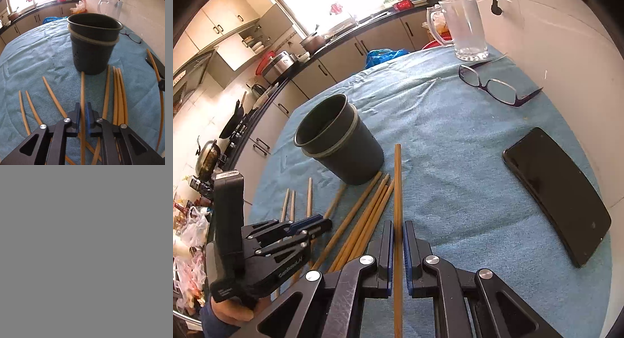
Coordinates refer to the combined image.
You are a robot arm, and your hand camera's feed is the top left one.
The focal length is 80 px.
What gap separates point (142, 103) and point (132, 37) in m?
0.27

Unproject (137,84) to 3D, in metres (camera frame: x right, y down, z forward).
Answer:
(0.127, 0.003, 0.148)

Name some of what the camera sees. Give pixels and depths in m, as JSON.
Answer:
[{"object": "dark holder", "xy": [93, 48], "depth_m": 0.095}]

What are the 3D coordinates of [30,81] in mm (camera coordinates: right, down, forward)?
(-116, -2, 147)

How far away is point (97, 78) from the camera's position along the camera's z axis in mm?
153

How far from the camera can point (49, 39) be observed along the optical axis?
216 millimetres

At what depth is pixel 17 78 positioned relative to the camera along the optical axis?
151 millimetres

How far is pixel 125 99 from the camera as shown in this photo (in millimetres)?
129

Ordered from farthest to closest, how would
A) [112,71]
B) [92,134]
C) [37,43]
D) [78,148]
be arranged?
1. [37,43]
2. [112,71]
3. [78,148]
4. [92,134]

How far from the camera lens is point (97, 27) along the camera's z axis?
0.07 meters

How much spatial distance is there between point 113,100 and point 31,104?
15.6 cm

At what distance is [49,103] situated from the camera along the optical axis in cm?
12.9

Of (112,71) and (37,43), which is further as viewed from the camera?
(37,43)

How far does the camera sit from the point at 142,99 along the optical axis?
0.433ft

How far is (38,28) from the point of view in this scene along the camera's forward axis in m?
0.28

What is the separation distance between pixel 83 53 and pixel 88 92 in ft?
0.23

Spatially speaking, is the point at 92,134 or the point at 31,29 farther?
the point at 31,29

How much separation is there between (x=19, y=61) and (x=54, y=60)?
135 millimetres
